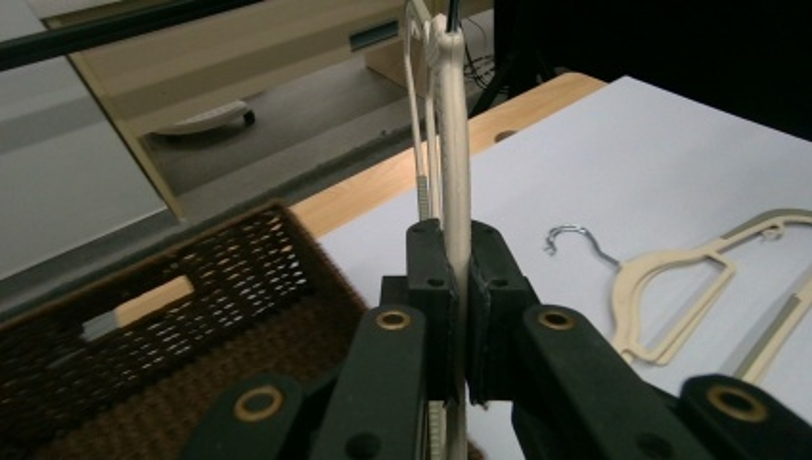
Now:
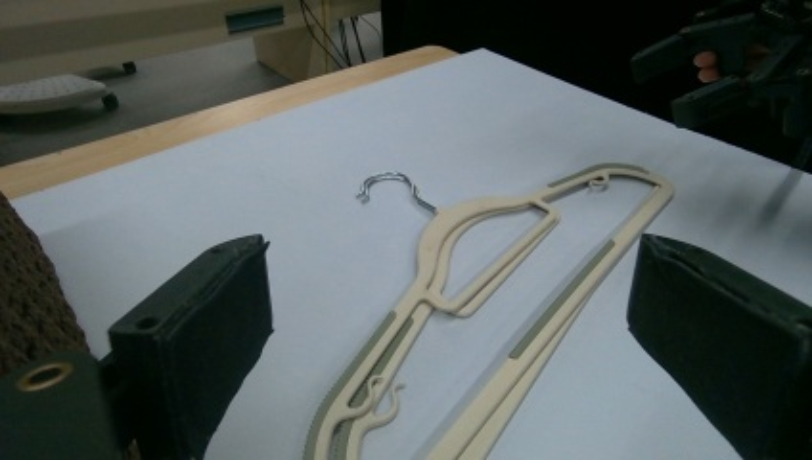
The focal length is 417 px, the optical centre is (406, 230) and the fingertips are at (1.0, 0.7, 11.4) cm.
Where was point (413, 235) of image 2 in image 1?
[601, 286]
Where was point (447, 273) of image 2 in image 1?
[639, 324]
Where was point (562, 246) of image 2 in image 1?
[742, 299]
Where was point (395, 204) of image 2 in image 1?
[579, 256]
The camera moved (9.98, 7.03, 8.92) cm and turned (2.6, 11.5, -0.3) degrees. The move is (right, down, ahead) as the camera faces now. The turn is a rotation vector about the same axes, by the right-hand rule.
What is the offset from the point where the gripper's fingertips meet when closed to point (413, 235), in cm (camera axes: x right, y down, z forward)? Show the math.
In image 1: (601, 286)
Lens distortion: small
With the camera's turn undone = (601, 286) rotated by (-2.6, -11.5, 0.3) degrees = (507, 302)
Disparity in x = 507 - 413 = 94 px
Pixels from centre = 507 - 406 = 101 px
Depth = (focal length * move right - pixels from centre * move ahead) / disparity = (417 * 9.98 - 101 * 8.92) / 94 = (4161.66 - 900.92) / 94 = 3260.74 / 94 = 34.7 cm
Right of the camera = (x - centre x) * depth / focal length = (413 - 406) * 34.7 / 417 = 0.6 cm
Down from the camera = (y - centre y) * depth / focal length = (235 - 230) * 34.7 / 417 = 0.4 cm
Offset = (right, down, depth) - fingertips = (0.6, 0.4, 34.7) - (1.0, 0.7, 11.4) = (-0.4, -0.3, 23.3) cm
Between the fingers? no
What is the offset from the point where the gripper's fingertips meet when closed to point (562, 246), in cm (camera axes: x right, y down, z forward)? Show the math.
In image 1: (742, 299)
Lens distortion: small
With the camera's turn undone = (742, 299) rotated by (-2.6, -11.5, 0.3) degrees = (623, 310)
Disparity in y = 310 - 246 = 64 px
Pixels from centre = 310 - 230 = 80 px
Depth = (focal length * move down - pixels from centre * move ahead) / disparity = (417 * 7.03 - 80 * 8.92) / 64 = (2931.51 - 713.6) / 64 = 2217.91 / 64 = 34.7 cm
Right of the camera = (x - centre x) * depth / focal length = (562 - 406) * 34.7 / 417 = 13.0 cm
Down from the camera = (y - centre y) * depth / focal length = (246 - 230) * 34.7 / 417 = 1.3 cm
Offset = (right, down, depth) - fingertips = (13.0, 1.3, 34.7) - (1.0, 0.7, 11.4) = (12.0, 0.6, 23.3) cm
Between the fingers? no
